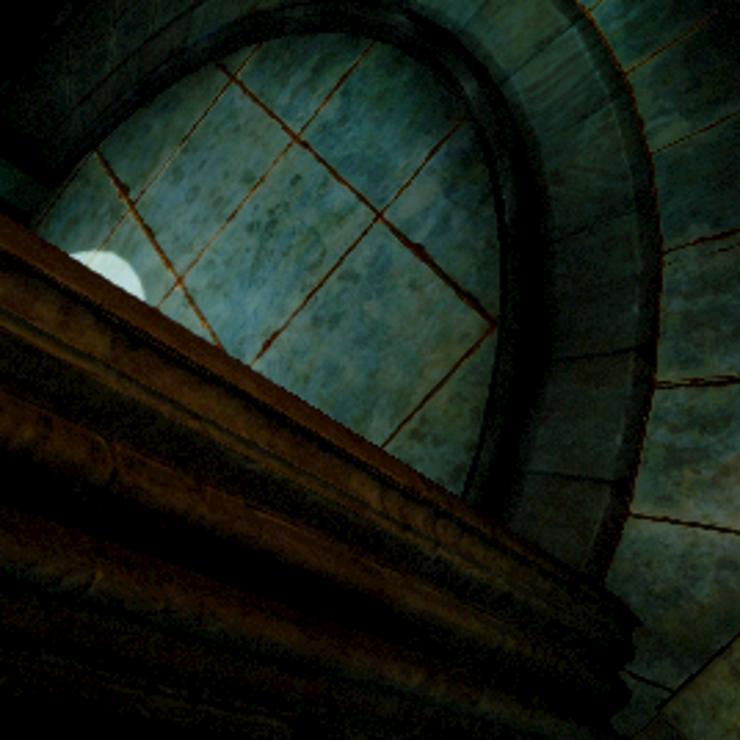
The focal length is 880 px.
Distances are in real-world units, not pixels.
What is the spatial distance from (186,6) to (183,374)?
30.2 feet

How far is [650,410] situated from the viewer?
451 cm

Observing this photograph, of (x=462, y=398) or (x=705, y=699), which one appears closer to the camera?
(x=705, y=699)

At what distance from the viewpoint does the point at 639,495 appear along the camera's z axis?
4.32 m

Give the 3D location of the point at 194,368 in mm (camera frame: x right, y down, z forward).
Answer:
(-423, 7, 2171)

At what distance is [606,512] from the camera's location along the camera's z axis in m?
4.39

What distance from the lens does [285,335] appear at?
22.3 ft

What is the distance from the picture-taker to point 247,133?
8449mm

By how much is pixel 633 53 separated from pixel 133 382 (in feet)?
15.5

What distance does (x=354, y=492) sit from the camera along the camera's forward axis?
2581 mm

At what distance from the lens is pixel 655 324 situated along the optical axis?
15.5ft

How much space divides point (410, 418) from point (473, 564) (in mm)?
2627

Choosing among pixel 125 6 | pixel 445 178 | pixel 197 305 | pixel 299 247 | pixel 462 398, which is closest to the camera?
pixel 462 398

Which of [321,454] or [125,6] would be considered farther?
[125,6]

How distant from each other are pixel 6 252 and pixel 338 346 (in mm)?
4559

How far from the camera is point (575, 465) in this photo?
4.63 metres

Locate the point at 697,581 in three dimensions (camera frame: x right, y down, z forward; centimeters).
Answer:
(151, 98, 395)

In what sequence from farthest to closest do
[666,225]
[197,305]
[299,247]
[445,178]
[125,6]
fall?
[125,6] → [197,305] → [299,247] → [445,178] → [666,225]

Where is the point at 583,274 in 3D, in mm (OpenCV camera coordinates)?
(1240, -524, 5178)

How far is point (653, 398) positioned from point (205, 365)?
9.85 feet

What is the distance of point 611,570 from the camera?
13.9 feet

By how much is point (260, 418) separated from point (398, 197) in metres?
4.55

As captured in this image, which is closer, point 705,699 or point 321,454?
point 321,454
